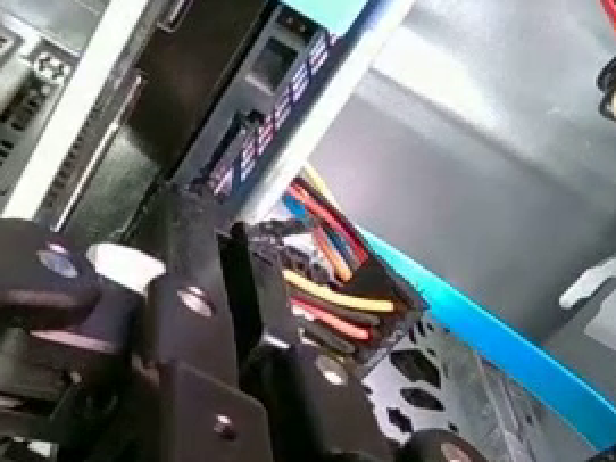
Does pixel x=435, y=155 fall at a range of less than 100 millimeters from the camera? (Y/N) N
Let me know the depth of pixel x=117, y=447. Reply in plain English. Roughly 98 millimeters from the viewpoint.
Estimate the distance from the camera to pixel x=555, y=283. Reply in plain English. Looks like 348 millimeters.
